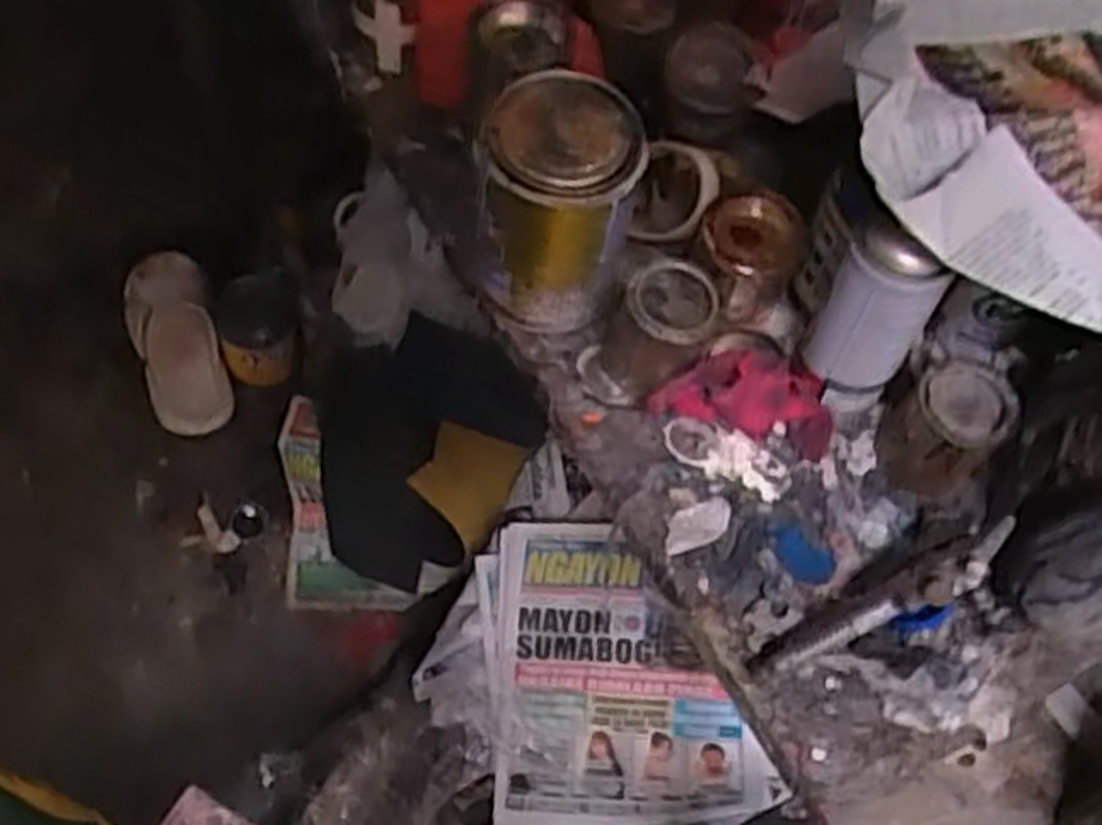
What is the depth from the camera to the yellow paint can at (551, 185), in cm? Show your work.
Edge pixels: (598, 77), (523, 329)
Actual size across the line of sight ~ 17.9 cm
Size in pixels = sqrt((598 - 523)**2 + (329 - 77)**2) = 263 px
Focal length ~ 1080 px
Depth = focal length * actual size / size in pixels = 1080 * 17.9 / 263 = 73.5 cm
